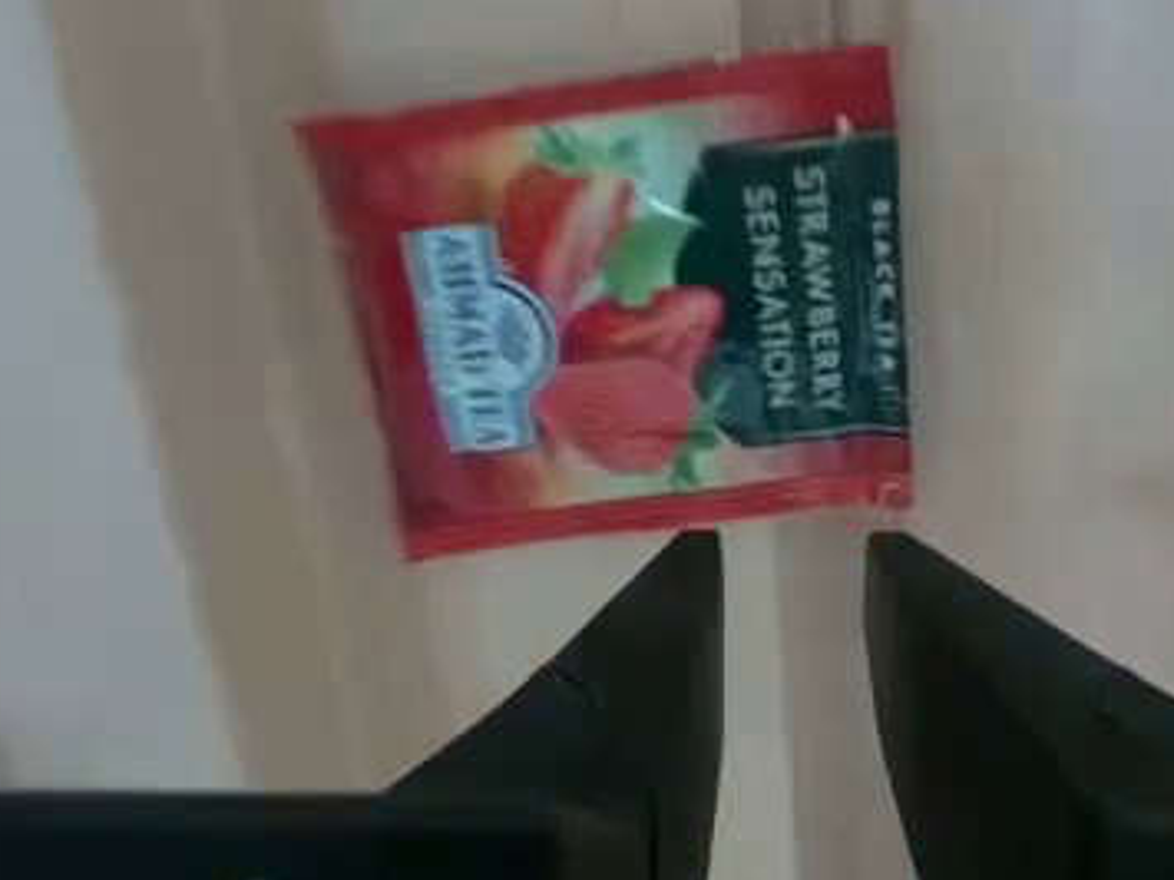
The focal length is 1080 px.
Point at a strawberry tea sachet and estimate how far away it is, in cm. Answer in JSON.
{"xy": [616, 239], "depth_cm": 14.7}
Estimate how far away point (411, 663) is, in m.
0.173
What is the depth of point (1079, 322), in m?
0.153
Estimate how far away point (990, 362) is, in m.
0.155
